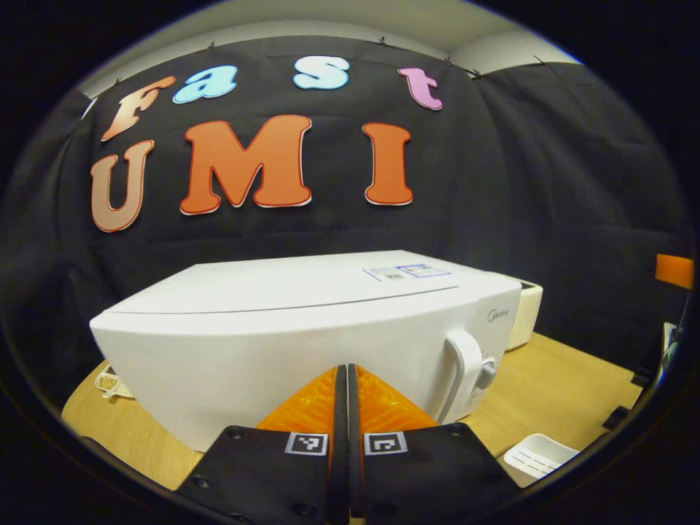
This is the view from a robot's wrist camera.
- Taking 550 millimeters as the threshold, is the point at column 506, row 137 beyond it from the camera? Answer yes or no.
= Yes.
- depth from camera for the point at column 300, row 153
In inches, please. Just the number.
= 23
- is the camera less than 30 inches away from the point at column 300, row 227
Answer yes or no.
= Yes.
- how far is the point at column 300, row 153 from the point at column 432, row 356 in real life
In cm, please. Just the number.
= 64
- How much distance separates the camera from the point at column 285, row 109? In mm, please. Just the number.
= 547
